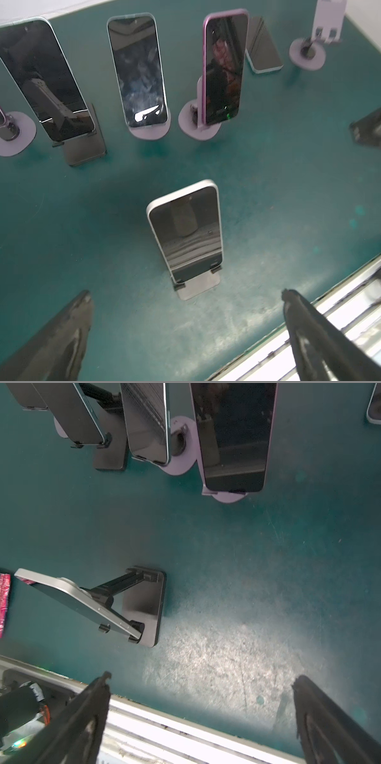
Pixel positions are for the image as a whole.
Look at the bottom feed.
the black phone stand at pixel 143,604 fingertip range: 26.8 centimeters
